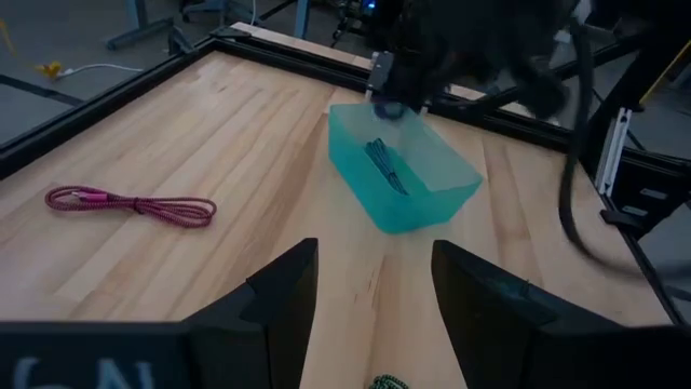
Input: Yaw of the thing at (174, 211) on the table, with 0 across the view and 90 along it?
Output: 0°
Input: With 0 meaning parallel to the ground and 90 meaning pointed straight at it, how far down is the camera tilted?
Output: 40°
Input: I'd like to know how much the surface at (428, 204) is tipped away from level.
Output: 89°
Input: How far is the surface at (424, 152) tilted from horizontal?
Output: 88°
